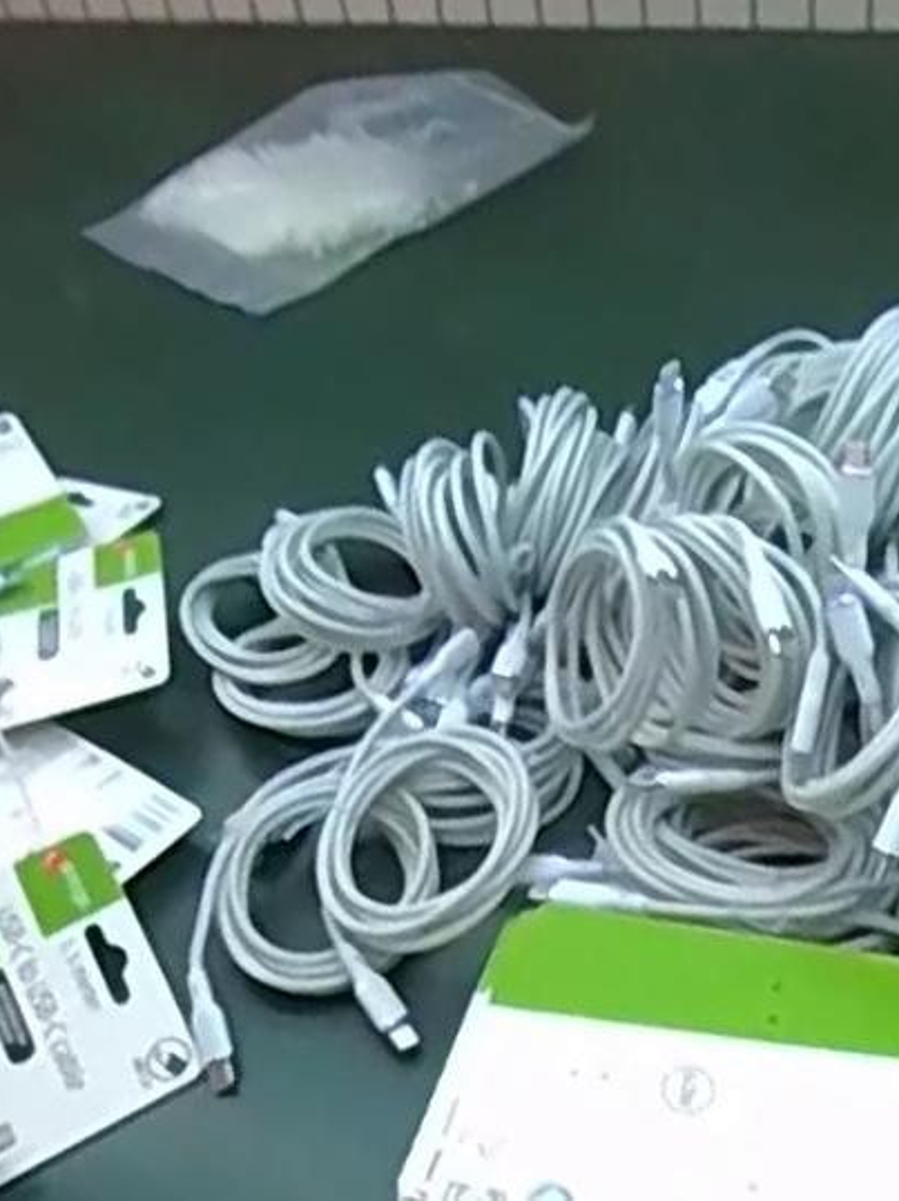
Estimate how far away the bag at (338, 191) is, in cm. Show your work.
Endpoints: (85, 233), (591, 118)
True span ~ 33.1 cm
Span in the image = sqrt((591 - 85)**2 + (233 - 118)**2) = 519 px
Focal length ~ 1480 px
Depth = focal length * true span / span in the image = 1480 * 33.1 / 519 = 94.4 cm
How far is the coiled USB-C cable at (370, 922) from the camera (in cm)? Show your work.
Endpoints: (399, 733), (399, 1049)
True span ~ 10.8 cm
Span in the image = 1049 - 733 = 316 px
Depth = focal length * true span / span in the image = 1480 * 10.8 / 316 = 50.6 cm
